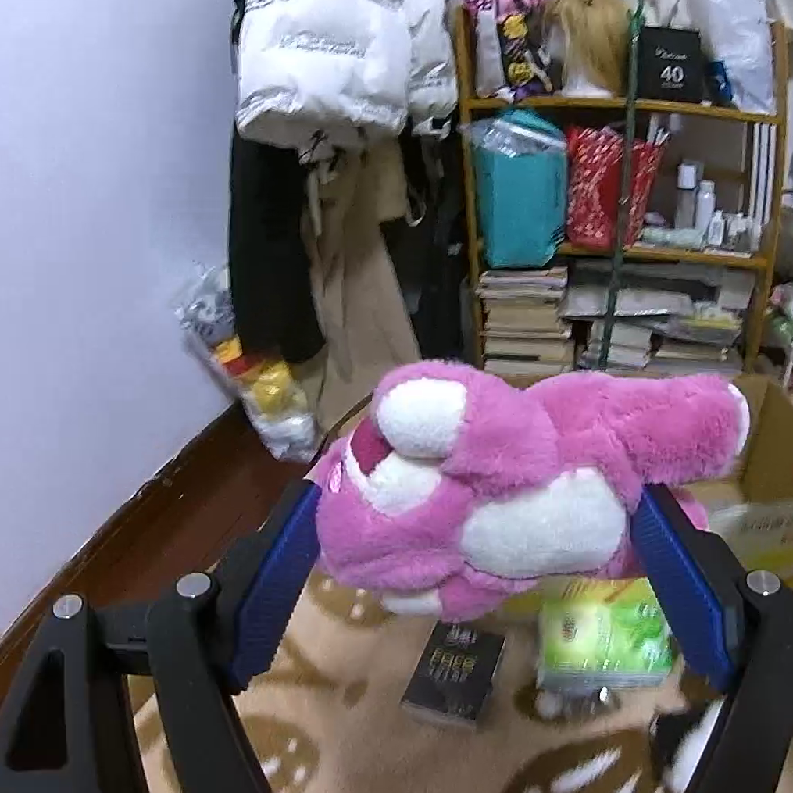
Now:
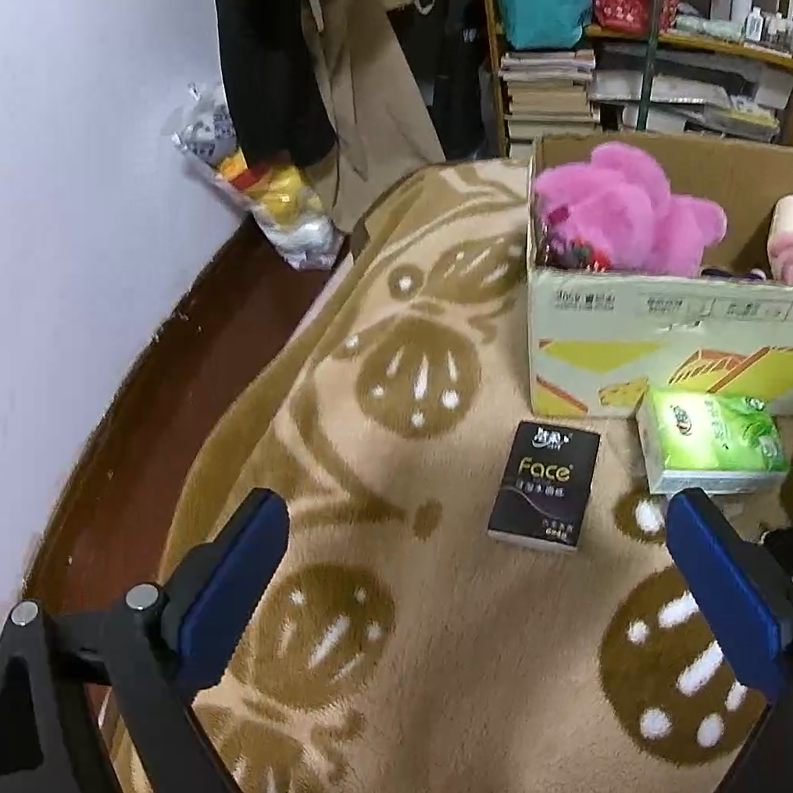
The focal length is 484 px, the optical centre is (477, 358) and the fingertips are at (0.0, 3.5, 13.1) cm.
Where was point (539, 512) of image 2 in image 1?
[444, 694]
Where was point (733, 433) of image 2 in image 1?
[617, 639]
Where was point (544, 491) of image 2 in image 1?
[450, 678]
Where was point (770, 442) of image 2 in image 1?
[655, 645]
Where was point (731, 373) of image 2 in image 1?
[628, 583]
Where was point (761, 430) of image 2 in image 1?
[646, 635]
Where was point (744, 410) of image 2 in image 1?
[633, 618]
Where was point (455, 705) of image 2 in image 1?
out of view
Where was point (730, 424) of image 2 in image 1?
[615, 632]
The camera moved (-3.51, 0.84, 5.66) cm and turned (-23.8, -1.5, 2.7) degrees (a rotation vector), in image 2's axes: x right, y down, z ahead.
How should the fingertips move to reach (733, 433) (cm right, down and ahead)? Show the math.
In image 1: (617, 639)
Lens distortion: large, but it has little effect on this depth
Without the rotation = (617, 639) rotated by (23.8, 1.5, -2.7) degrees = (619, 407)
Parallax in x = 619 - 733 = -114 px
Pixels from centre = 619 - 477 = 142 px
Depth = (focal length * move right - pixels from centre * move ahead) / parallax = (484 * (-3.51) - 142 * 5.66) / (-114) = (-1698.84 - 803.72) / (-114) = -2502.56 / (-114) = 22.0 cm
Right of the camera: about 13.1 cm
Down from the camera: about 3.8 cm
Offset = (right, down, depth) - fingertips = (13.1, 3.8, 22.0) - (0.0, 3.5, 13.1) = (13.1, 0.3, 8.9) cm
Is that point where the fingertips would close? no
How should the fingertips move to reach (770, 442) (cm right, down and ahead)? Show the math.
In image 1: (655, 645)
Lens distortion: too large to triangulate
Depth by eye: about 21.0 cm
Right of the camera: about 14.9 cm
Down from the camera: about 4.3 cm
Offset = (right, down, depth) - fingertips = (14.9, 4.3, 21.0) - (0.0, 3.5, 13.1) = (14.9, 0.8, 7.9) cm
Is that point where the fingertips would close? no
